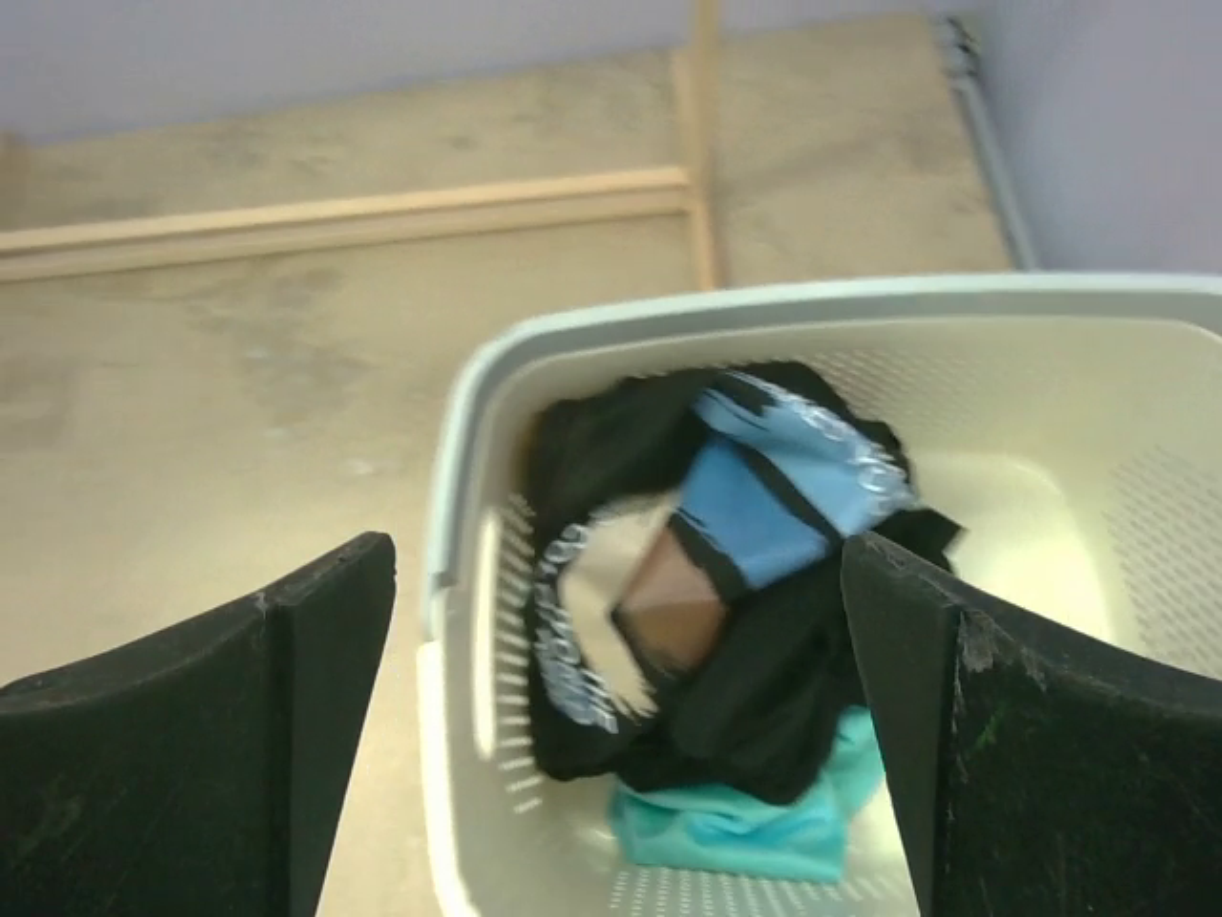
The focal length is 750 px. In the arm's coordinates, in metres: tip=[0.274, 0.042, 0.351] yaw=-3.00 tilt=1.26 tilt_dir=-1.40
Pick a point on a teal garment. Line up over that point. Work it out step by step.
Teal garment: pixel (736, 831)
Where the gripper would land: (660, 656)
Gap right in the picture ≈ 0.032 m
Gap up in the picture ≈ -0.075 m
Picture right, in the arm's axes = (cos(yaw), sin(yaw)) = (cos(-3.00), sin(-3.00)) = (-0.990, -0.141)
Picture up, in the arm's axes = (-sin(yaw), cos(yaw)) = (0.141, -0.990)
Move = gap right × picture right + gap up × picture up = 0.032 × (-0.990, -0.141) + (-0.075) × (0.141, -0.990) = (-0.042, 0.070) m
Target = tip + move = (0.274, 0.042) + (-0.042, 0.070) = (0.232, 0.112) m
Distance to move = √((-0.042)² + 0.070²) = 0.082 m
Lined up before moving (within 0.02 m)? 0.082 ≥ 0.02, so no
